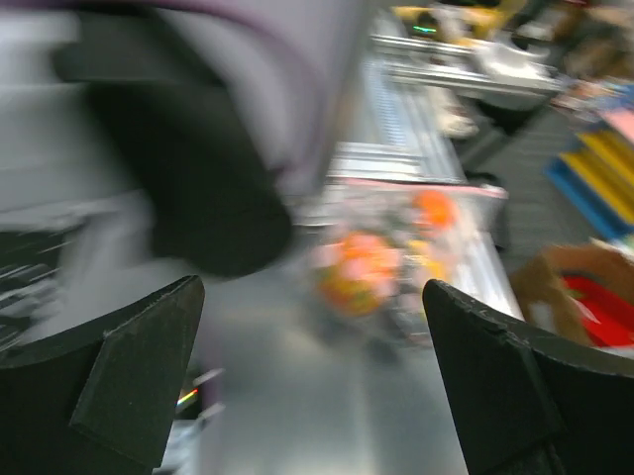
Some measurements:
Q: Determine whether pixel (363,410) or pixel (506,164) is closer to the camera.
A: Pixel (363,410).
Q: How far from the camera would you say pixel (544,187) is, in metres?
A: 2.108 m.
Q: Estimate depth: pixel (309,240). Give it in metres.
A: 0.601 m.
